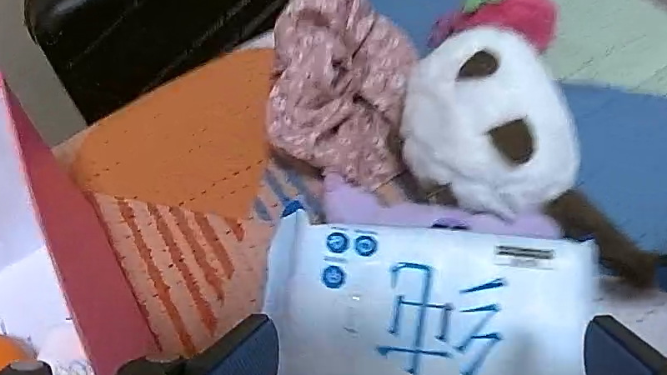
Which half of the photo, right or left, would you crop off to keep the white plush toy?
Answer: left
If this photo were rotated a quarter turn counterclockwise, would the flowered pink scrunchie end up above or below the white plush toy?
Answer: below
